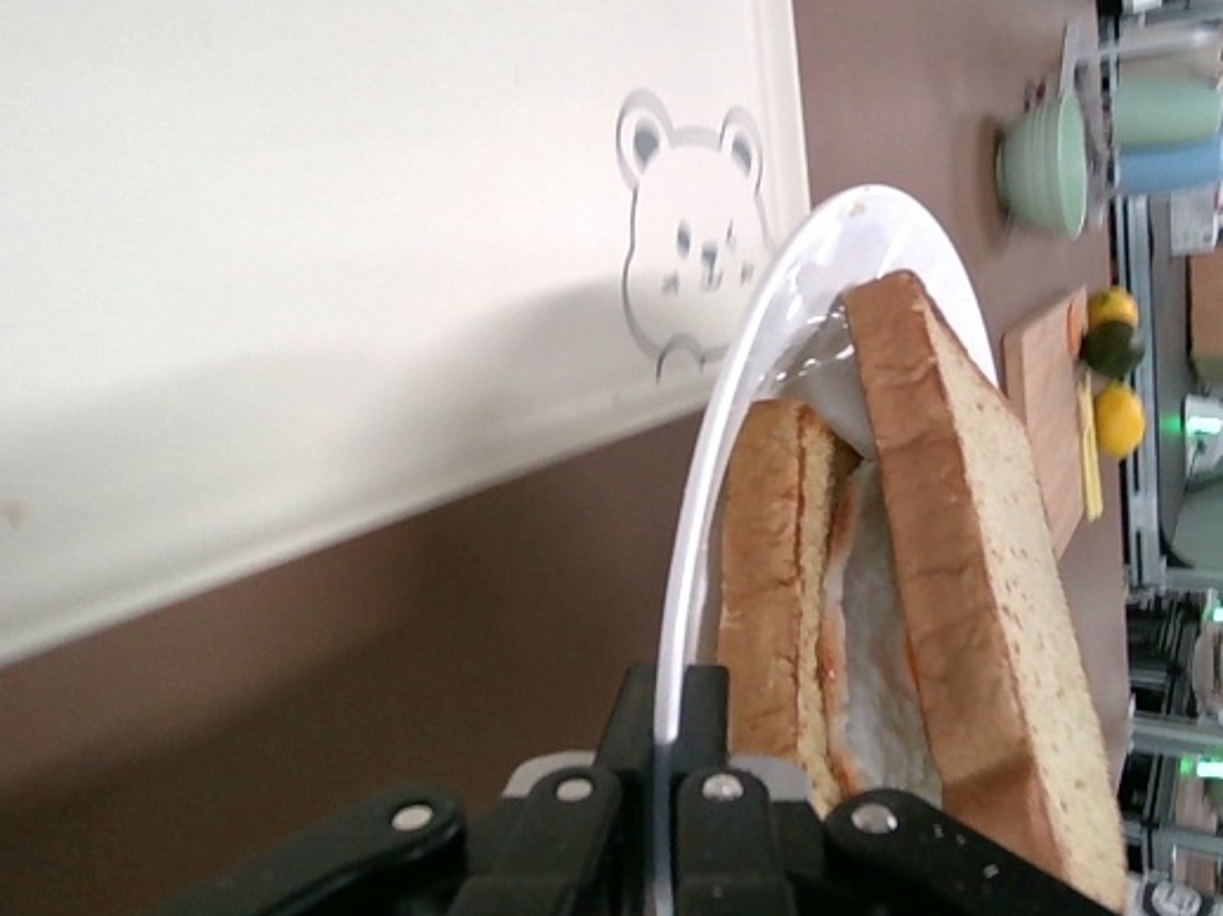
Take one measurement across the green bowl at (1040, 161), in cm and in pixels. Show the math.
True size ≈ 10.2 cm
Opposite edges: (1042, 105), (1042, 227)
Size in pixels = 227 - 105 = 122 px
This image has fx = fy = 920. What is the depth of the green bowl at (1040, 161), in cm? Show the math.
Distance from the camera = focal length · true size / size in pixels = 920 · 10.2 / 122 = 76.9 cm
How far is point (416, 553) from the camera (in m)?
0.23
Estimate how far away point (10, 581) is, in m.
0.15
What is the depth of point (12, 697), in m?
0.16
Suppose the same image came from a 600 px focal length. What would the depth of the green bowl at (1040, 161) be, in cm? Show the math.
Distance from the camera = focal length · true size / size in pixels = 600 · 10.2 / 122 = 50.2 cm
